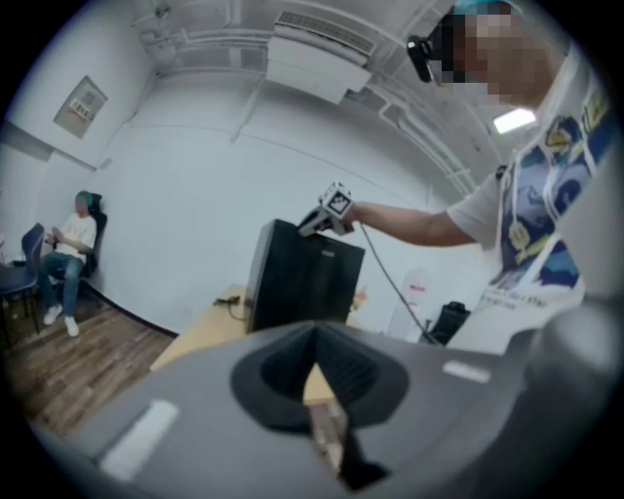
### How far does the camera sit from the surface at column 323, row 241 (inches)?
20.4

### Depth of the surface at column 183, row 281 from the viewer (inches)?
41.5

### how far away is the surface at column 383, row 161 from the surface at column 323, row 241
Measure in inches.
69.4

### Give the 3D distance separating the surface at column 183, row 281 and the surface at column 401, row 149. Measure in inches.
120.5

